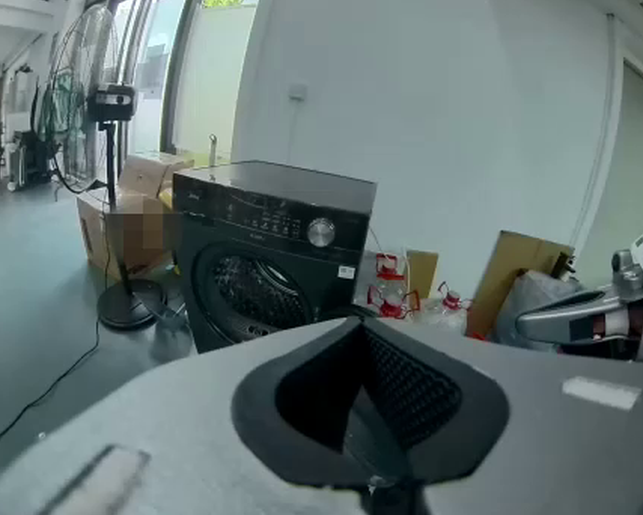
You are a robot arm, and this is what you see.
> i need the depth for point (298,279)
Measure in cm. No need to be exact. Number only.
61
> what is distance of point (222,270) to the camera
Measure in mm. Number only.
789
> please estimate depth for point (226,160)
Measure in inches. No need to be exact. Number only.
60
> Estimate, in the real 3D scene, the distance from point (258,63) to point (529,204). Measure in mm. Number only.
1763
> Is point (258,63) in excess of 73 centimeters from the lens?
yes
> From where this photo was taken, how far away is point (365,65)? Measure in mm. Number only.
869
